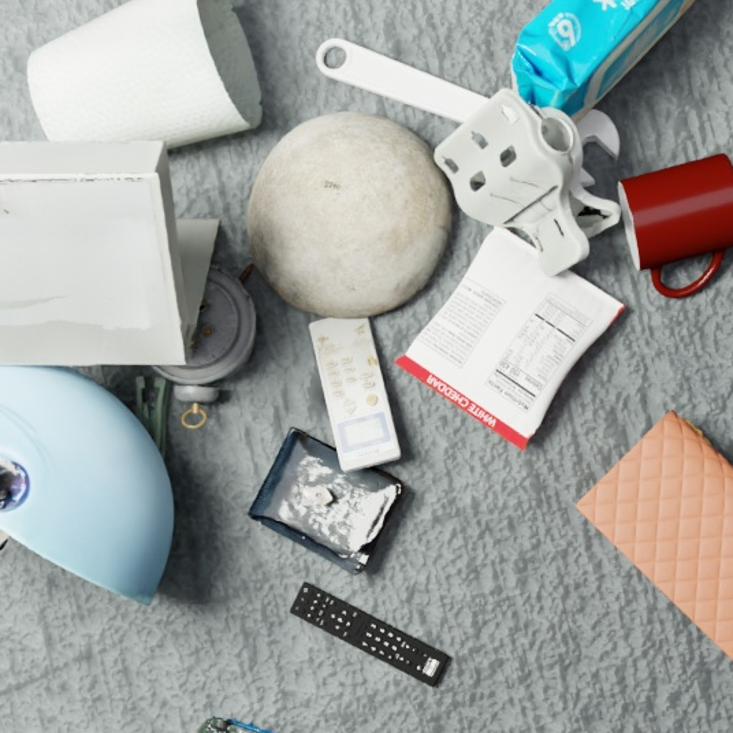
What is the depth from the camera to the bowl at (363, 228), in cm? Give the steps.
Edges: (247, 215), (453, 215)
True size parallel to the image plane ~ 17.1 cm
Size in pixels = 453 - 247 = 206 px
Focal length ~ 1250 px
Depth = focal length * true size / size in pixels = 1250 * 17.1 / 206 = 103.8 cm
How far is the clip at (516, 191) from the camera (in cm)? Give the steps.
Edges: (470, 115), (614, 225)
True size parallel to the image plane ~ 14.4 cm
Size in pixels = sqrt((614 - 470)**2 + (225 - 115)**2) = 181 px
Depth = focal length * true size / size in pixels = 1250 * 14.4 / 181 = 99.4 cm
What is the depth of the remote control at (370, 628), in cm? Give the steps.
Edges: (295, 596), (444, 672)
True size parallel to the image plane ~ 14.3 cm
Size in pixels = sqrt((444 - 295)**2 + (672 - 596)**2) = 167 px
Depth = focal length * true size / size in pixels = 1250 * 14.3 / 167 = 107.0 cm
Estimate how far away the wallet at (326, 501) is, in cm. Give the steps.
Edges: (268, 471), (384, 528)
True size parallel to the image plane ~ 11.0 cm
Size in pixels = sqrt((384 - 268)**2 + (528 - 471)**2) = 129 px
Depth = focal length * true size / size in pixels = 1250 * 11.0 / 129 = 106.6 cm
